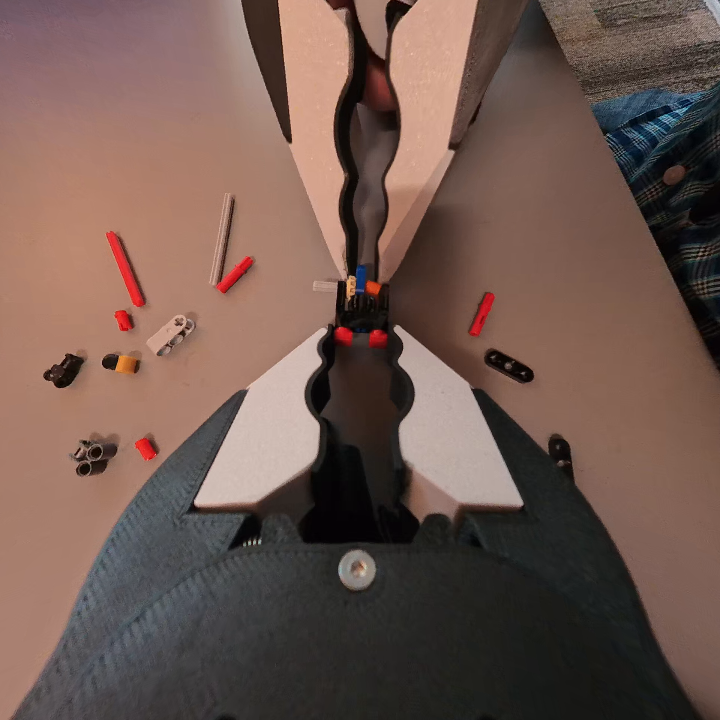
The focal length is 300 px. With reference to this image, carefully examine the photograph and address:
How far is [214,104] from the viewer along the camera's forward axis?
7.37 inches

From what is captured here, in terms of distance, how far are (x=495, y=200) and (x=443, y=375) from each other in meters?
0.13

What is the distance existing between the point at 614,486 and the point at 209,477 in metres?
0.17

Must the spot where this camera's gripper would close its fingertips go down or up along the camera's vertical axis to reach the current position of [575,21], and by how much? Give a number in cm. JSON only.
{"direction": "up", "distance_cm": 132.6}

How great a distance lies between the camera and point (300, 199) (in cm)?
17.2

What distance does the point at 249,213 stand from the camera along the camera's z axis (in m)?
0.17

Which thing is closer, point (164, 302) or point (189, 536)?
point (189, 536)

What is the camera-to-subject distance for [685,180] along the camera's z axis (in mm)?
173

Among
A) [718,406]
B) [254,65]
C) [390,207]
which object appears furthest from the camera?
[254,65]

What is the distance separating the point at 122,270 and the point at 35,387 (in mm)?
71

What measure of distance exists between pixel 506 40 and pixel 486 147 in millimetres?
95

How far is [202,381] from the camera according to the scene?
0.15 metres

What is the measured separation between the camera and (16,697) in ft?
0.40

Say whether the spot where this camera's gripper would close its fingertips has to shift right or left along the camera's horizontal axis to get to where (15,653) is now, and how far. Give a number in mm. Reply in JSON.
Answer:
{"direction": "left", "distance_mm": 144}

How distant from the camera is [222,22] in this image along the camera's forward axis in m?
0.20

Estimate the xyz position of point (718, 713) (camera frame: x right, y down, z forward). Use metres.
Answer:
(0.140, 0.138, 0.118)

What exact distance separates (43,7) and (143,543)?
0.36 metres

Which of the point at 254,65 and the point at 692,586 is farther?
the point at 254,65

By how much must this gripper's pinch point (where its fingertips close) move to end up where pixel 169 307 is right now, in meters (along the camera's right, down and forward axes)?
(-0.100, -0.012, 0.007)

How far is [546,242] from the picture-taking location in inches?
6.46

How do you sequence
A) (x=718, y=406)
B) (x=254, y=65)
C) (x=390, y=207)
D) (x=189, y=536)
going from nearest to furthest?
(x=189, y=536) → (x=390, y=207) → (x=718, y=406) → (x=254, y=65)

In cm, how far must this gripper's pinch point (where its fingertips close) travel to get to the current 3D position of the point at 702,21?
215.2

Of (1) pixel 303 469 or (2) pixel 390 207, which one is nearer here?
(1) pixel 303 469

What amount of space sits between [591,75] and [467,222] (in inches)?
63.57

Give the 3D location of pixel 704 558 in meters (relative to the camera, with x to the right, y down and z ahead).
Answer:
(0.148, 0.085, 0.130)

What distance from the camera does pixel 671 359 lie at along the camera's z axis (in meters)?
0.15

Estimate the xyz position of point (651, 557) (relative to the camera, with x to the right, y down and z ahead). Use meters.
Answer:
(0.126, 0.085, 0.130)
